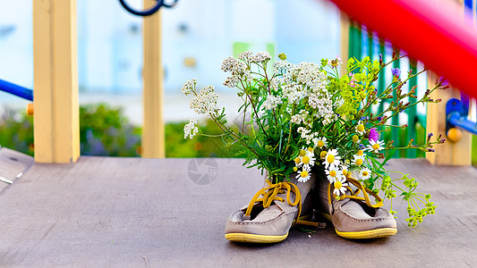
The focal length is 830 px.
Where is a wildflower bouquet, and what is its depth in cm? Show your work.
Location: (318, 121)
Edges: (187, 82), (432, 150)
Size in pixels = √((432 - 187)² + (150 - 82)²) = 254 px
Real size ≈ 41.5 cm
Distance = focal length · real size / size in pixels = 830 · 41.5 / 254 = 135.6 cm
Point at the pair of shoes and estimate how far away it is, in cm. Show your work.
Location: (302, 208)
Edges: (229, 217), (388, 212)
Size in pixels = √((388 - 229)² + (217 - 212)²) = 159 px
Real size ≈ 25.5 cm
Distance = focal length · real size / size in pixels = 830 · 25.5 / 159 = 133.1 cm
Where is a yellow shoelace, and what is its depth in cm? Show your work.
Location: (357, 193)
Edges: (327, 187), (382, 200)
Size in pixels = √((382 - 327)² + (200 - 187)²) = 57 px
Real size ≈ 9.1 cm
Distance = focal length · real size / size in pixels = 830 · 9.1 / 57 = 132.5 cm
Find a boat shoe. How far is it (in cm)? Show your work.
Location: (272, 213)
Edges: (225, 238), (314, 184)
Size in pixels = √((314 - 225)² + (238 - 184)²) = 104 px
Real size ≈ 16.4 cm
Distance = focal length · real size / size in pixels = 830 · 16.4 / 104 = 130.9 cm
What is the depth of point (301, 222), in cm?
139.5
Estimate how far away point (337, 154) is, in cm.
133.1
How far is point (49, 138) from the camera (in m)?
1.992
